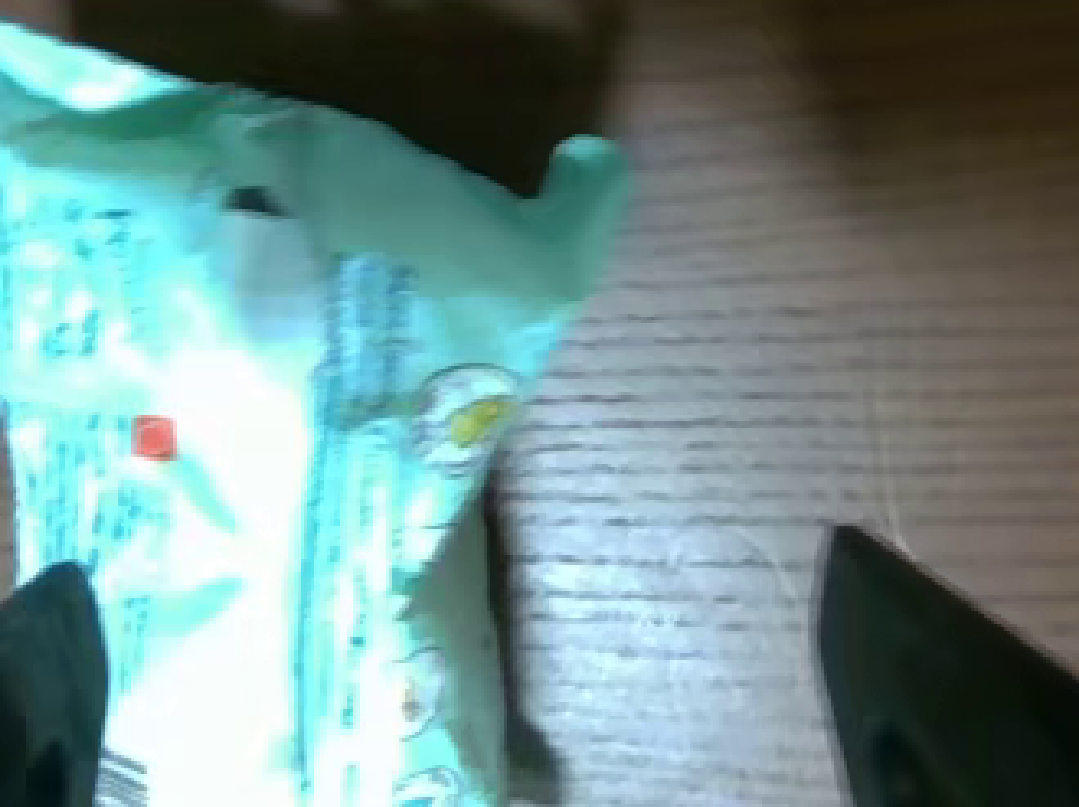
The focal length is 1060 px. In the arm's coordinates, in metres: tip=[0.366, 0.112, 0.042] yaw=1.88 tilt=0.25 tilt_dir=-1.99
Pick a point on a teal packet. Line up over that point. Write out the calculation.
Teal packet: pixel (282, 295)
Spot straight below the gripper: (508, 409)
Gap right in the image ≈ -0.016 m
Gap up in the image ≈ 0.029 m
Image right, in the arm's axes = (cos(yaw), sin(yaw)) = (cos(1.88), sin(1.88)) = (-0.304, 0.953)
Image up, in the arm's axes = (-sin(yaw), cos(yaw)) = (-0.953, -0.304)
Move = gap right × image right + gap up × image up = -0.016 × (-0.304, 0.953) + 0.029 × (-0.953, -0.304) = (-0.023, -0.024) m
Goal = tip + move = (0.366, 0.112) + (-0.023, -0.024) = (0.343, 0.088) m
Length of the move = √((-0.023)² + (-0.024)²) = 0.033 m
Lined up already (within 0.02 m)? 0.033 ≥ 0.02, so no
